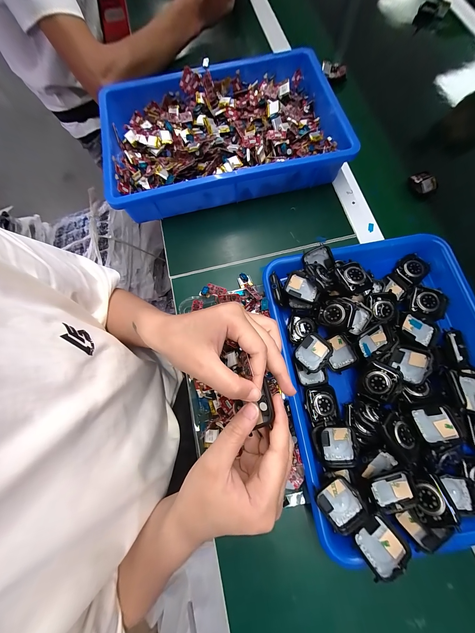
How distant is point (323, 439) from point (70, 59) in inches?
28.47

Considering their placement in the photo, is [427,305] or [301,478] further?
[427,305]

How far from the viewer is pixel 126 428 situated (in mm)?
240

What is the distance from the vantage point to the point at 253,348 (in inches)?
7.07

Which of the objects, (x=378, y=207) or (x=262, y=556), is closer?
(x=262, y=556)

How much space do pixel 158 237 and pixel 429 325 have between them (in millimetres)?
861

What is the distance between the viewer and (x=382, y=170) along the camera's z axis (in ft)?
3.901

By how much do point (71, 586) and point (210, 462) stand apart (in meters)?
0.124

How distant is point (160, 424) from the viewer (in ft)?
0.992

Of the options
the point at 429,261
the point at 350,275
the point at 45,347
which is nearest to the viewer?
the point at 45,347

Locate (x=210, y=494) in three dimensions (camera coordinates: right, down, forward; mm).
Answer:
(-20, 131, 163)

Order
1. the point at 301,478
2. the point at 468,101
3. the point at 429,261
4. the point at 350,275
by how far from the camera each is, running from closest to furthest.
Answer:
the point at 301,478 < the point at 350,275 < the point at 429,261 < the point at 468,101

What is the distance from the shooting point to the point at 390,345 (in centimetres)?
25.9

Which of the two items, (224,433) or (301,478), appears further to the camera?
(301,478)

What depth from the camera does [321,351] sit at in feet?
0.883

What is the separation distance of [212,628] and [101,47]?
4.014 feet

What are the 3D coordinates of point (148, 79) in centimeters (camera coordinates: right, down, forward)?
(-15.5, -41.3, 38.7)

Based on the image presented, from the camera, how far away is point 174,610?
49.3 cm

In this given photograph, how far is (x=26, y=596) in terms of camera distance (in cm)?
13.6

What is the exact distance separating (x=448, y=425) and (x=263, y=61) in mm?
597

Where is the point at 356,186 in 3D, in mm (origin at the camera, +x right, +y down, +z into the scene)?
(195, -213, 362)

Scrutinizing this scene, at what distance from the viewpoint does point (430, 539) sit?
208 millimetres

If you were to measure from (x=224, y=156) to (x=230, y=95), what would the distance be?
0.500 feet
